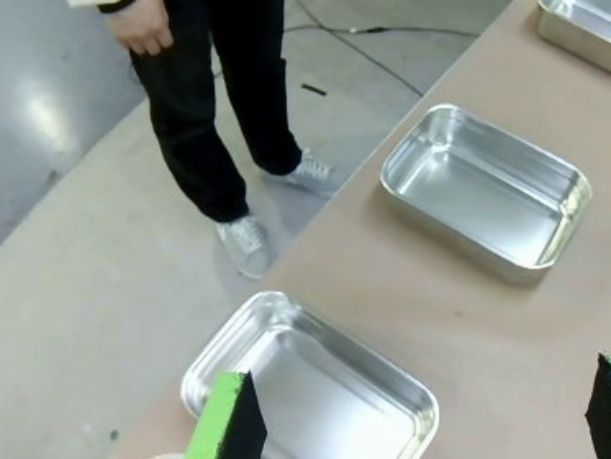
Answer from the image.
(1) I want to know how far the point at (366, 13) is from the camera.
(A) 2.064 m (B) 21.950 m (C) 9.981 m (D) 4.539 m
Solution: A
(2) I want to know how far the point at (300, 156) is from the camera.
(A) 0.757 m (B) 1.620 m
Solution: B
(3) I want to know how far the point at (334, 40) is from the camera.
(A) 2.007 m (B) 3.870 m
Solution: A
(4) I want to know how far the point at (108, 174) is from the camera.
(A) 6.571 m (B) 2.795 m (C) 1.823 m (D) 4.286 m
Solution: C
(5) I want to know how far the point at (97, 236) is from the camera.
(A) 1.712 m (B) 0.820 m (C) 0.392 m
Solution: A
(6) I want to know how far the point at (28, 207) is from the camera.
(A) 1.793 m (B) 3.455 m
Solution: A
